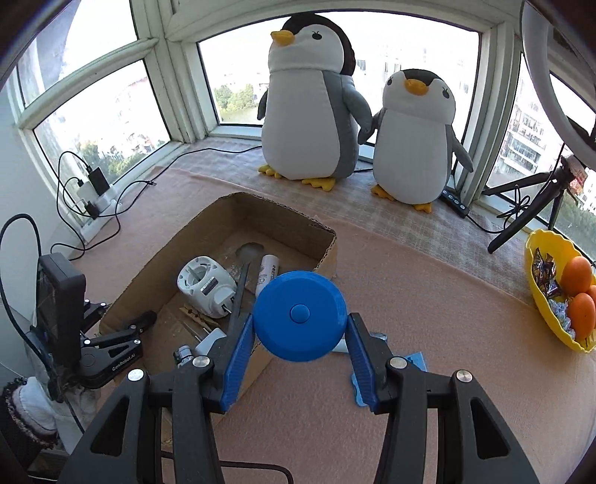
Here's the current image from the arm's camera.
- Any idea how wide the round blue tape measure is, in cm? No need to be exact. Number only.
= 5
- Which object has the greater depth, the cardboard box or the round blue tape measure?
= cardboard box
